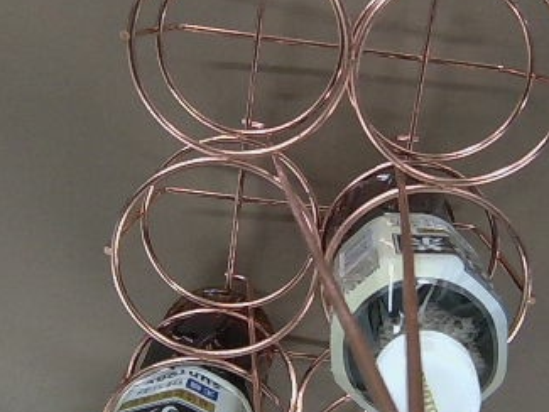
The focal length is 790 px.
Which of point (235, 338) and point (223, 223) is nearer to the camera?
point (235, 338)

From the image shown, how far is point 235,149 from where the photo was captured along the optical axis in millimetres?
443

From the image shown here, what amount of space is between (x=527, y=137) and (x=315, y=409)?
0.653 feet

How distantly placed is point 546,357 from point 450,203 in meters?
0.10

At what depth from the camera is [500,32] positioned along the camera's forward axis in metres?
0.42

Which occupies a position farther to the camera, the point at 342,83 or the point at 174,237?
the point at 174,237

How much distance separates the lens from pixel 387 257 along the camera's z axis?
0.30 meters

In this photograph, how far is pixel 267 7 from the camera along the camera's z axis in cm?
42.9

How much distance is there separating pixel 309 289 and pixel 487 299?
17.9 centimetres

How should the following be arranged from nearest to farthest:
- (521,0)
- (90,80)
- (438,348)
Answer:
(438,348)
(521,0)
(90,80)

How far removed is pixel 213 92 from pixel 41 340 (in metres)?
0.18

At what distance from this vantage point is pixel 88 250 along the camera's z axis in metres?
0.46

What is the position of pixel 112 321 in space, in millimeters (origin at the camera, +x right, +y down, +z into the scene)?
(-96, 69, 469)

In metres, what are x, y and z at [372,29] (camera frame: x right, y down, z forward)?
(0.053, -0.096, 0.425)

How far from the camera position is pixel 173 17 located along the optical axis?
1.428ft

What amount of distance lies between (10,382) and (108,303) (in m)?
0.08

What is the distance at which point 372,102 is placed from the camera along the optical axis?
43.1 centimetres

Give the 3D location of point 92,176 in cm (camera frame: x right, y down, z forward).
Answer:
(-10.5, -1.7, 45.5)

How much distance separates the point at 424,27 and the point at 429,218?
0.13 metres

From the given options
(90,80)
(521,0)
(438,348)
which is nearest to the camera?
(438,348)

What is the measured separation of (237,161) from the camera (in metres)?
0.44

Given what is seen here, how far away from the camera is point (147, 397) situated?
1.114 feet
